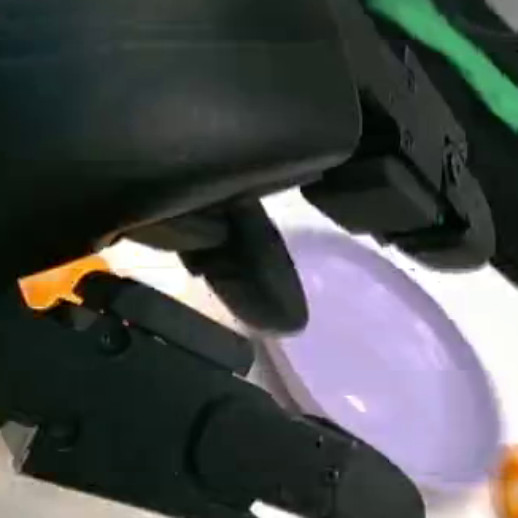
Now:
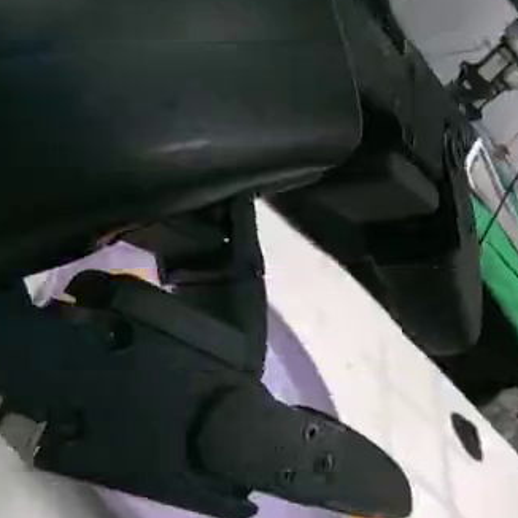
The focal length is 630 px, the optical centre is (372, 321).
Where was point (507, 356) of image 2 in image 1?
out of view
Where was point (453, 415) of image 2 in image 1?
out of view
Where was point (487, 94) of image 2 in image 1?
out of view
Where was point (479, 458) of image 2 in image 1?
out of view
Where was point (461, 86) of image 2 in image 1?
out of view
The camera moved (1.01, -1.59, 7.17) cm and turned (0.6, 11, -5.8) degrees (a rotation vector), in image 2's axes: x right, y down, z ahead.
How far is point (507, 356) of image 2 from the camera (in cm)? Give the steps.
Same point in image 1: out of view, so can't triangulate
Estimated depth ≈ 101.5 cm
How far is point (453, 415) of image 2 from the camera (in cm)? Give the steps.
Same point in image 1: out of view, so can't triangulate
Estimated depth ≈ 67.2 cm
